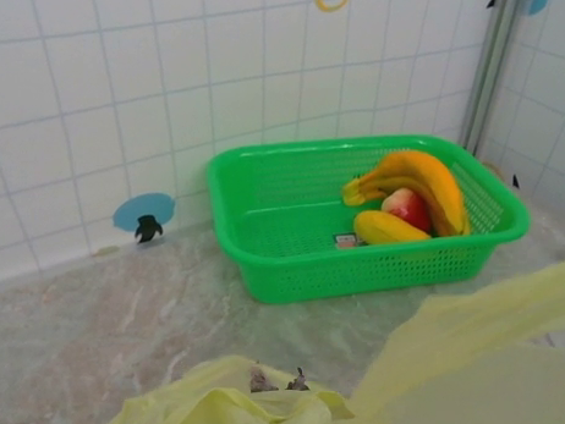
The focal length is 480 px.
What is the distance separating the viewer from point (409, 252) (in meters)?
0.517

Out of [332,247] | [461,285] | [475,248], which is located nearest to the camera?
[475,248]

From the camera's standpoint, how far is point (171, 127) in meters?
0.641

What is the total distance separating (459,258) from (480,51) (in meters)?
0.465

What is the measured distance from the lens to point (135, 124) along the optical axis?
614 millimetres

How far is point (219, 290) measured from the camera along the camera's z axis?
59.3cm

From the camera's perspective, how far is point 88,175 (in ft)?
2.019

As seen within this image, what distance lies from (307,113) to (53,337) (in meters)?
0.468

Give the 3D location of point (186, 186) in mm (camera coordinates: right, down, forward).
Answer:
(-139, -36, 697)

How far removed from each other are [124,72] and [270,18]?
0.662 ft

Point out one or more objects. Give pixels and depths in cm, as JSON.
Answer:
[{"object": "red apple", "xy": [409, 207], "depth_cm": 66.7}]

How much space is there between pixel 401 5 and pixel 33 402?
70.5 cm

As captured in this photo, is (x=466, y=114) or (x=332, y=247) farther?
(x=466, y=114)

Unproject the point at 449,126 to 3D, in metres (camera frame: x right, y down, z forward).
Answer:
(0.315, -0.161, 0.920)

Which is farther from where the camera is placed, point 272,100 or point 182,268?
point 272,100

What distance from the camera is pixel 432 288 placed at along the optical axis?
602mm

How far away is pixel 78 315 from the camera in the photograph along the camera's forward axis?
55.3 centimetres

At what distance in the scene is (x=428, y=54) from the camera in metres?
0.805
